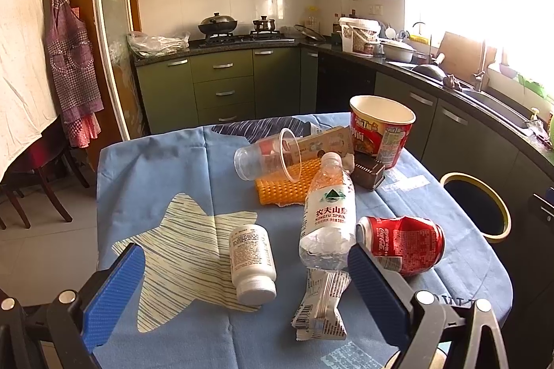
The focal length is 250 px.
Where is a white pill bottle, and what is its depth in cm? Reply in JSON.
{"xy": [253, 271], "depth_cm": 22.5}
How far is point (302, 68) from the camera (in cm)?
177.7
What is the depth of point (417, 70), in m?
0.91
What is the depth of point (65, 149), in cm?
131.7
